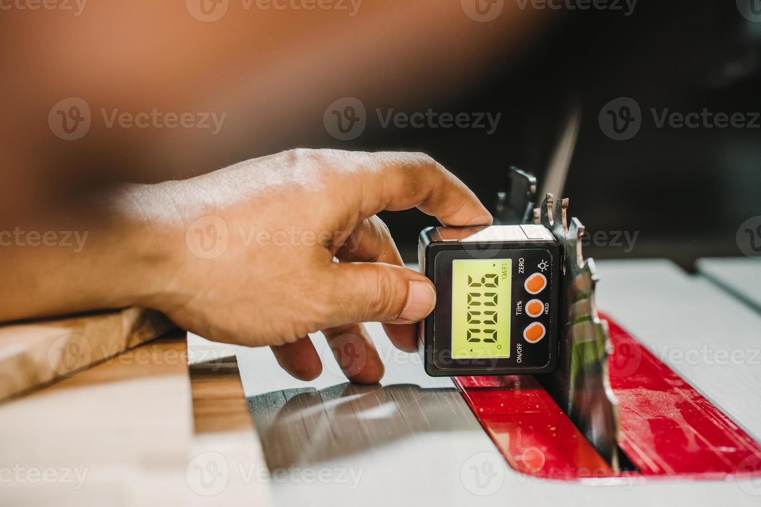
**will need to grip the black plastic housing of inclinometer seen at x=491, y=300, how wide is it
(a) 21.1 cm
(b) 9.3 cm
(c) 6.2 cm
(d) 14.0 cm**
c

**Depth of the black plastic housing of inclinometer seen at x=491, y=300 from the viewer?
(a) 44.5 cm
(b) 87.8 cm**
a

